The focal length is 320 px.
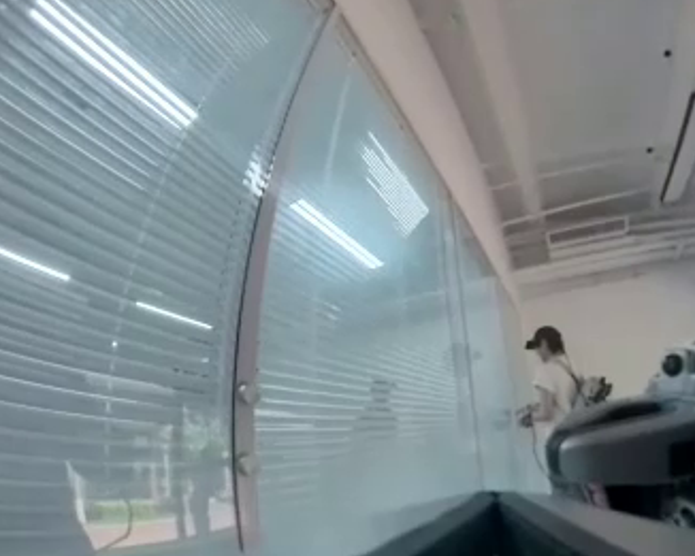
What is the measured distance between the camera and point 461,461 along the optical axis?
105.5cm

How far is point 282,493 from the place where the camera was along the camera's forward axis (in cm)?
48.6

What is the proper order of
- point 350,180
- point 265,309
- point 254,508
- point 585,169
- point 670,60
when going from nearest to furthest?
point 254,508
point 265,309
point 350,180
point 670,60
point 585,169

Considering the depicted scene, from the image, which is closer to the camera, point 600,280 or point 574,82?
point 574,82

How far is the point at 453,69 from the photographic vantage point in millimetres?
2420

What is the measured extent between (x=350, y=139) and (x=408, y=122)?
2.121ft

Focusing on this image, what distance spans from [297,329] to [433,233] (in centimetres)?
105.0

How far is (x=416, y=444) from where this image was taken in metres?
0.860

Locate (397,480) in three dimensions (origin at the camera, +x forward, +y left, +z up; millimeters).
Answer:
(728, -98, -517)

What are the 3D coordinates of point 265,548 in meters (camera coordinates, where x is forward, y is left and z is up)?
(0.414, 0.160, -0.396)

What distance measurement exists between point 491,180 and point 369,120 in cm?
265.9

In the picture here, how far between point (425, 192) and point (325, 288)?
3.283 ft

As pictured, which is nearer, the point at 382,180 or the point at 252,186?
the point at 252,186

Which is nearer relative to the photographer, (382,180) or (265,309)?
(265,309)

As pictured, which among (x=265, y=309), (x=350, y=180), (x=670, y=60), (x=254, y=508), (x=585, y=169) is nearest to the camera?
(x=254, y=508)

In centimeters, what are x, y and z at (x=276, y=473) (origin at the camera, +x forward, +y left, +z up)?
(49.4, 13.6, -31.1)

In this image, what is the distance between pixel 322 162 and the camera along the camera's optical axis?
2.932 feet

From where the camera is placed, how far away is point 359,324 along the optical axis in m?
0.832

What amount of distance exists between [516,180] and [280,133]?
3294 millimetres

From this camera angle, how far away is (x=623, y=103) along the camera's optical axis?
82.59 inches

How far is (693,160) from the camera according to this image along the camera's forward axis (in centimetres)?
161.2

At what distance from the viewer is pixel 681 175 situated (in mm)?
1802

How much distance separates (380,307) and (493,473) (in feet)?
3.588
